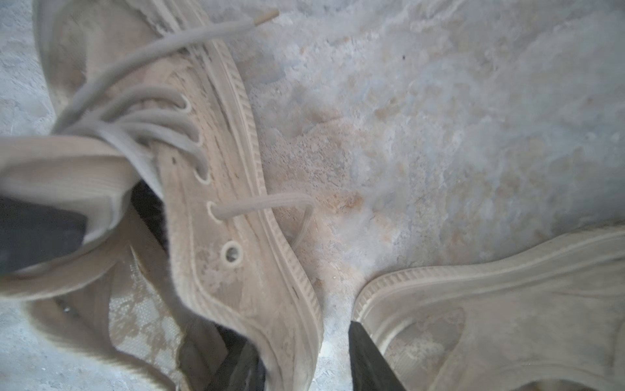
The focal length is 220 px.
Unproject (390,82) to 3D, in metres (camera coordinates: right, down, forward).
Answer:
(0.060, -0.079, 0.149)

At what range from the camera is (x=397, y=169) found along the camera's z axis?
0.16 metres

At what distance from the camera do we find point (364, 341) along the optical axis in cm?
8.0

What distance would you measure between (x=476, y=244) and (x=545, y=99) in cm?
10.1

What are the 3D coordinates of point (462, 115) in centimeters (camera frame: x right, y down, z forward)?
(11.0, -5.9, 15.1)

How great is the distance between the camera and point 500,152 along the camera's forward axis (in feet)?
0.50

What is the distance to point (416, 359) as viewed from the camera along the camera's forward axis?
0.11m

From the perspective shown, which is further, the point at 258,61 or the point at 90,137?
the point at 258,61

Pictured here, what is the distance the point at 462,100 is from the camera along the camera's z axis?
149mm

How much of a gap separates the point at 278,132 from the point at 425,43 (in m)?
0.11

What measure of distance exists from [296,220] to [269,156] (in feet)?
0.16

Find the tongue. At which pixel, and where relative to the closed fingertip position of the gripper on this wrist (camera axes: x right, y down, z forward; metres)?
(67,162), offset (-0.072, -0.064, -0.029)

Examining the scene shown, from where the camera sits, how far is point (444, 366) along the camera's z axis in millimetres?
104

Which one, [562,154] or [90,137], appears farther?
[562,154]

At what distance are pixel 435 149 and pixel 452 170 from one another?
19 millimetres

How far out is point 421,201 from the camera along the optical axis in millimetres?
159

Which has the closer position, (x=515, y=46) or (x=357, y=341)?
(x=357, y=341)

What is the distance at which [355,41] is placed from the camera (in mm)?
146
